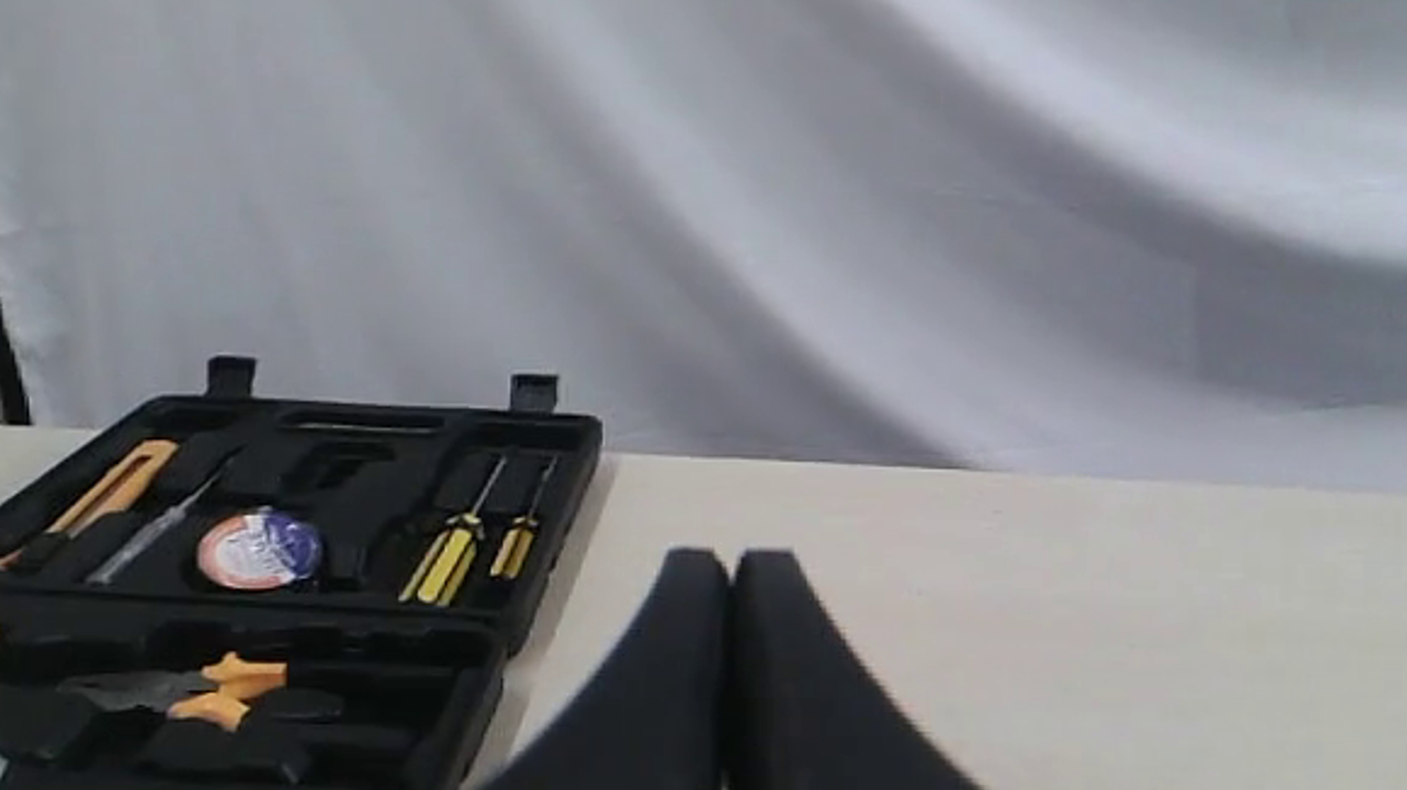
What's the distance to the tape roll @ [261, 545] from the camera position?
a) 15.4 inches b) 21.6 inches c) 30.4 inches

b)

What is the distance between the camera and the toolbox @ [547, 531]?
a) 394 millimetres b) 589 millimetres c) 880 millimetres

b)

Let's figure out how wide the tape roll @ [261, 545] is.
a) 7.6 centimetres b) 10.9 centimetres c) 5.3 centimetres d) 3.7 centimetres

c)

